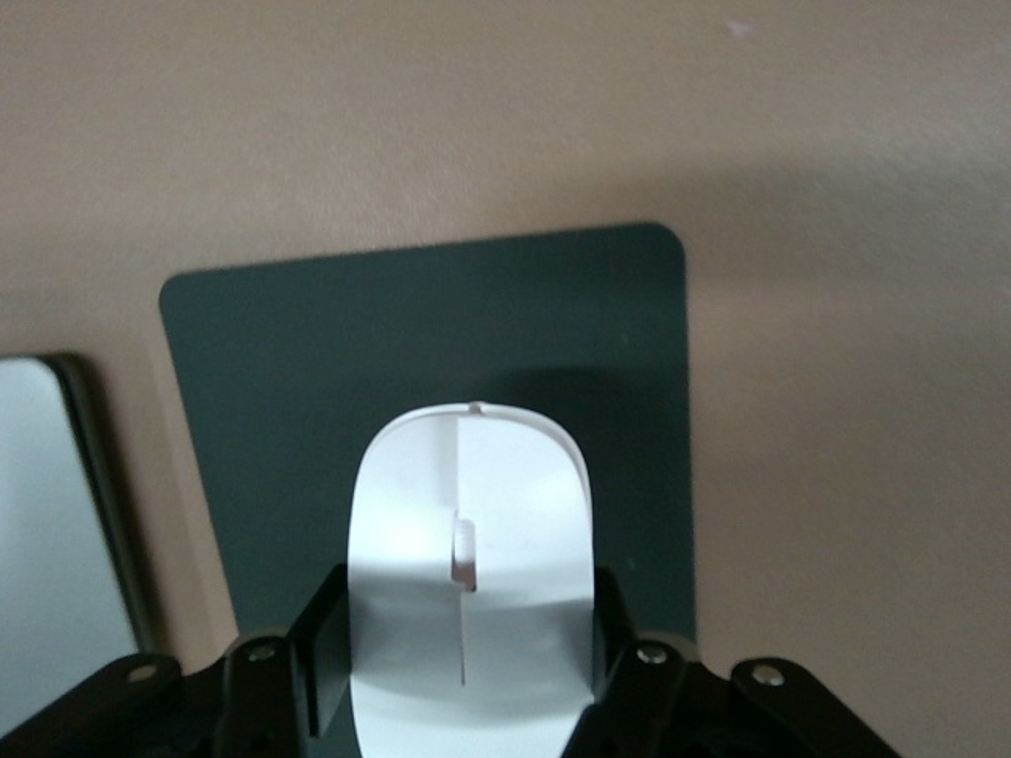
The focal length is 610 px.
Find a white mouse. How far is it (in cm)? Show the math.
Pixel: (471, 536)
Edges: (348, 580), (593, 580)
Size in pixels = 593 - 348 = 245 px
Real size: about 5.5 cm
Distance from the camera = focal length * real size / size in pixels = 610 * 5.5 / 245 = 13.7 cm
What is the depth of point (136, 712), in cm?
9.7
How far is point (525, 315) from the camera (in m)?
0.180
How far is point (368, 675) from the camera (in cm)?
14.1
